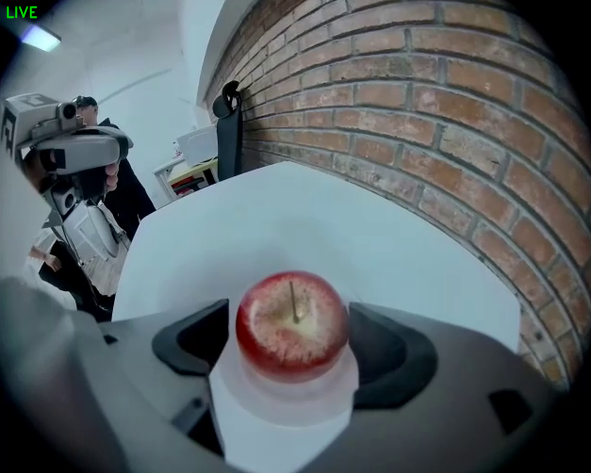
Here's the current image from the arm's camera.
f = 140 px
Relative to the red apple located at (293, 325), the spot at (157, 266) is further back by one hundred thirty-eight millimetres.
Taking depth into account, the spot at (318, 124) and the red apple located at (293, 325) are four hundred seventy-two millimetres apart.
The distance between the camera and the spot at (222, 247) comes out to two hundred thirty-three millimetres.
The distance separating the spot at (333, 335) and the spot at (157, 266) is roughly three hundred nineteen millimetres.
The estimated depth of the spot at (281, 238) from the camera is two hundred thirty-nine millimetres.
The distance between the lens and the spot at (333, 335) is sixty-eight millimetres.
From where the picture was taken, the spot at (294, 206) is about three hundred seven millimetres away.
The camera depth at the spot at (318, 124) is three hundred forty-nine millimetres.
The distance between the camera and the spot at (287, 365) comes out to fifty-seven millimetres.
